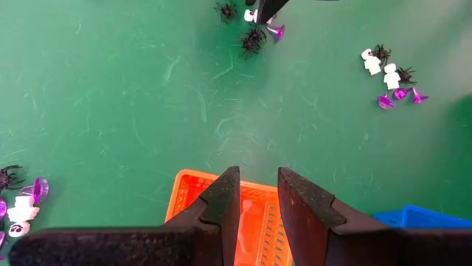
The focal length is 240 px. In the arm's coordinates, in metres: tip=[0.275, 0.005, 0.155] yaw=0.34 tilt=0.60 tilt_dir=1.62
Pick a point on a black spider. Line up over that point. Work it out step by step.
Black spider: at (230, 11)
Spot straight below the gripper: (220, 185)
Error right in the picture ≈ 0.009 m
Error up in the picture ≈ 0.215 m
Picture right, in the arm's axes = (cos(yaw), sin(yaw)) = (cos(0.34), sin(0.34)) = (0.943, 0.333)
Picture up, in the arm's axes = (-sin(yaw), cos(yaw)) = (-0.333, 0.943)
Move = error right * picture right + error up * picture up = 0.009 * (0.943, 0.333) + 0.215 * (-0.333, 0.943) = (-0.063, 0.206) m
Target = tip + move = (0.275, 0.005) + (-0.063, 0.206) = (0.212, 0.211) m
Length of the move = sqrt((-0.063)^2 + 0.206^2) = 0.215 m
Already lined up (within 0.02 m)? 0.215 >= 0.02, so no
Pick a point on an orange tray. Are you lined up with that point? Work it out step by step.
Orange tray: at (262, 248)
Spot straight below the gripper: (220, 185)
Error right in the picture ≈ 0.046 m
Error up in the picture ≈ -0.066 m
Picture right, in the arm's axes = (cos(yaw), sin(yaw)) = (cos(0.34), sin(0.34)) = (0.943, 0.333)
Picture up, in the arm's axes = (-sin(yaw), cos(yaw)) = (-0.333, 0.943)
Move = error right * picture right + error up * picture up = 0.046 * (0.943, 0.333) + (-0.066) * (-0.333, 0.943) = (0.065, -0.047) m
Target = tip + move = (0.275, 0.005) + (0.065, -0.047) = (0.340, -0.042) m
Length of the move = sqrt(0.065^2 + (-0.047)^2) = 0.080 m
Lined up (within 0.02 m)? 0.080 >= 0.02, so no
